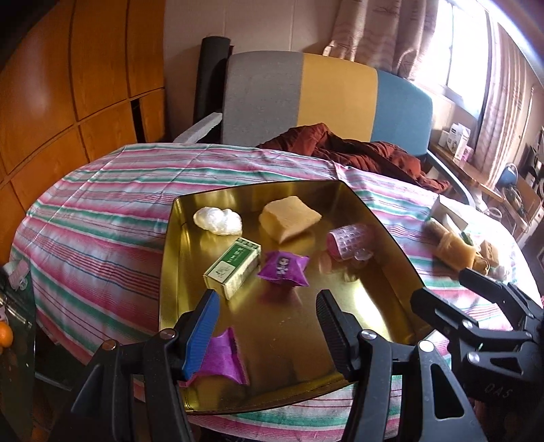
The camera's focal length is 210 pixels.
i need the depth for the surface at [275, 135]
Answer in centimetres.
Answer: Approx. 94.4 centimetres
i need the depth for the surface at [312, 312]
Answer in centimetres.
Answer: Approx. 22.3 centimetres
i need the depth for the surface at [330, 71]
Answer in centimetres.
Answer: Approx. 72.8 centimetres
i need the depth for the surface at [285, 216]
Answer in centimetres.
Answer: Approx. 28.5 centimetres
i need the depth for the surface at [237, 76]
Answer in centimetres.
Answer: Approx. 79.9 centimetres
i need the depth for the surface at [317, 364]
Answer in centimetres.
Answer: Approx. 18.1 centimetres
